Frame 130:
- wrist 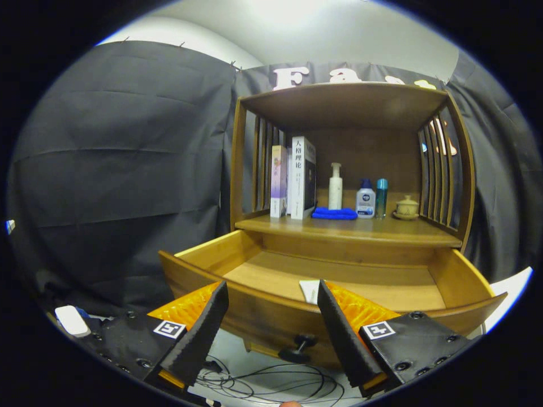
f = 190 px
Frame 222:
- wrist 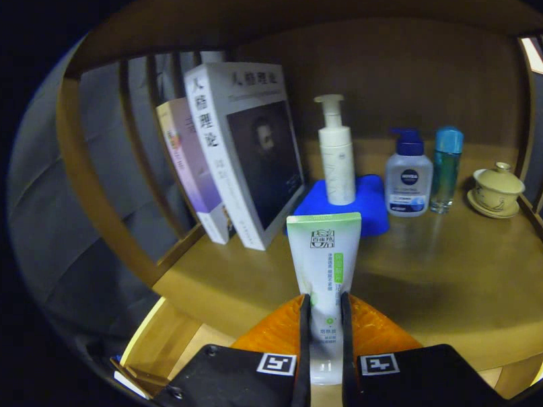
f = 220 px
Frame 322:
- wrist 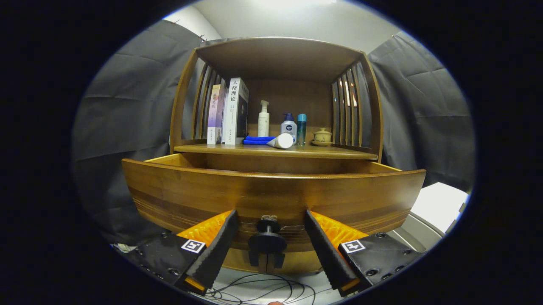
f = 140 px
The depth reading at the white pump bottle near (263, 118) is 20.1in.
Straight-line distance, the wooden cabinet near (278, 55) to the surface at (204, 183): 20.2in.
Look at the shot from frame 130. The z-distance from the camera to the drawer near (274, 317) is 6.5in.
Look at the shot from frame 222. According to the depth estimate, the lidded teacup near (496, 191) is 6.7in from the camera.
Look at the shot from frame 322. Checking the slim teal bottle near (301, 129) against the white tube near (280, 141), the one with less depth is the white tube.
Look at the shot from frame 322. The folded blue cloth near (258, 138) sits 18.3in from the camera.
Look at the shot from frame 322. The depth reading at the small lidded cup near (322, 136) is 20.2in.
